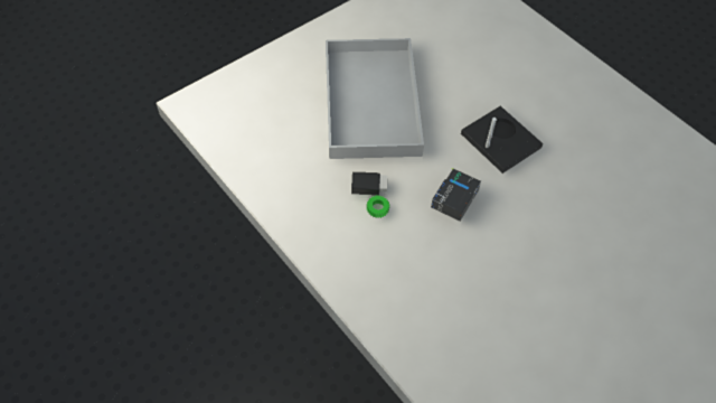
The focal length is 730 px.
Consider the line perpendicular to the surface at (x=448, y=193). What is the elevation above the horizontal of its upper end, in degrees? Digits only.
90
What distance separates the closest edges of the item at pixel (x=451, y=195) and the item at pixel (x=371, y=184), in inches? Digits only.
2
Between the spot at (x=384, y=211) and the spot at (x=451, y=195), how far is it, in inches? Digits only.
3
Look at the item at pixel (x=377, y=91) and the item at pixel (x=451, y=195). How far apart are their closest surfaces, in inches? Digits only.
2
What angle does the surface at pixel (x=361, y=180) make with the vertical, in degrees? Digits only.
90
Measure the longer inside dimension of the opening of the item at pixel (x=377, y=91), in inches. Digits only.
7
